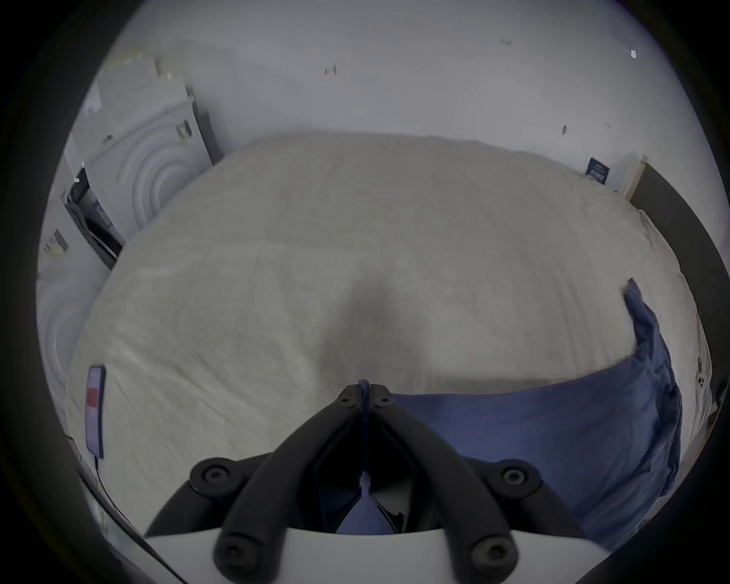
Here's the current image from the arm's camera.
Compute the depth of the spot at (507, 261) in camera coordinates. Tell me briefly.
The camera is 243 mm from the spot at (507, 261).

Need to know if the spot at (307, 108) is further from the camera than the spot at (535, 214). Return a boolean.
true

Given the spot at (277, 403) and the spot at (360, 146), return the one closer to the camera. Tell me briefly.
Looks like the spot at (277, 403).

Where along the depth axis is the spot at (531, 336), counting from the camera? Tell me briefly.
Close to 184 mm.

